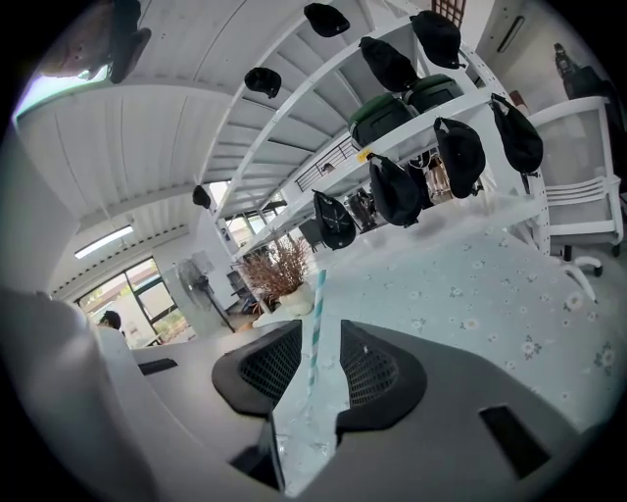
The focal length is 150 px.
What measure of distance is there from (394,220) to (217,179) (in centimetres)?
168.2

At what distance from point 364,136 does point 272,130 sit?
1.482 ft

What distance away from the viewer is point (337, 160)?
5121 millimetres

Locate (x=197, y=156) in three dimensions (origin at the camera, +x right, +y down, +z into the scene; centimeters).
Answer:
(-196.7, -151.2, 177.4)

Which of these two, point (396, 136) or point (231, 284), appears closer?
point (396, 136)

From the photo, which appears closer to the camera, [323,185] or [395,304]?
[395,304]

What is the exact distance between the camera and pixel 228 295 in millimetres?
3645

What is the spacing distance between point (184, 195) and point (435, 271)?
3.628 m

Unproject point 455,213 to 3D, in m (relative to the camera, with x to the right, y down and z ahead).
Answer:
(0.628, -0.166, 0.529)

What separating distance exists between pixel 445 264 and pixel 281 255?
422 millimetres

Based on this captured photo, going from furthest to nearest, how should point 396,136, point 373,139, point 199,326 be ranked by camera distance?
1. point 199,326
2. point 373,139
3. point 396,136

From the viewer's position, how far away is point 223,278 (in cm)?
371.1

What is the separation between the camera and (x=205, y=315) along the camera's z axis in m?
2.991

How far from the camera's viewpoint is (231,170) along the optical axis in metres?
1.311

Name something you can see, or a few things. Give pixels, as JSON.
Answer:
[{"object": "glass", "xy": [299, 431]}, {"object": "straw", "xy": [316, 315]}]

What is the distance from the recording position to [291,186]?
21.380 ft

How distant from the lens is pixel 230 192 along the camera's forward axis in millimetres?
963

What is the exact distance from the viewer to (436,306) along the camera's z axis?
0.205m
